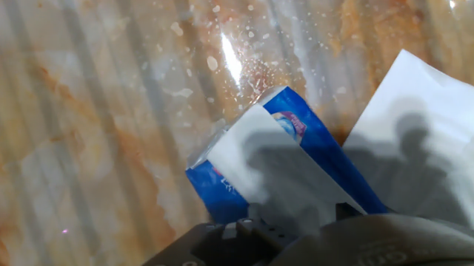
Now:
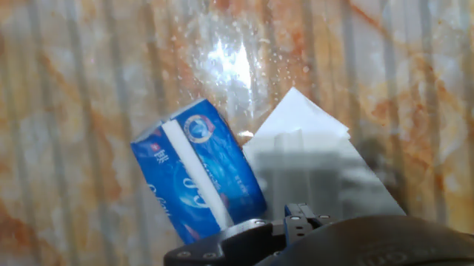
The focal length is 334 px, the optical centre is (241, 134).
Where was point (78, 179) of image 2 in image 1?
[114, 229]
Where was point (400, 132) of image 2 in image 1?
out of view
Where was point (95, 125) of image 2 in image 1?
[124, 150]
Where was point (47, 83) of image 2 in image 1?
[48, 103]
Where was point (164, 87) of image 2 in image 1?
[212, 81]
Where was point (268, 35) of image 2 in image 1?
out of view
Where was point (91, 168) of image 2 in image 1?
[129, 211]
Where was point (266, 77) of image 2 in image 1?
[359, 40]
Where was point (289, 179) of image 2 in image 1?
[413, 184]
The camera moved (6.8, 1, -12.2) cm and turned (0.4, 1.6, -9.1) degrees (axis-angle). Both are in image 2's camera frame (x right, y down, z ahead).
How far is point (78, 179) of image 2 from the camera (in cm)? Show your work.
Same point in image 1: (114, 229)
Lens distortion: small
Corrected for the turn = (114, 229) rotated by (-0.4, -1.6, 9.1) degrees = (89, 210)
Shift in y = 210 - 179 = 31 px
Pixels from centre = 210 - 134 = 76 px
Depth = (focal length * move down - pixels from centre * move ahead) / shift = (334 * 1 - 76 * (-12.2)) / 31 = (334 - (-927.2)) / 31 = 1261.2 / 31 = 40.7 cm
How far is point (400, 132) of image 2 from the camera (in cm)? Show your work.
Same point in image 1: out of view, so can't triangulate
Depth: about 39.9 cm
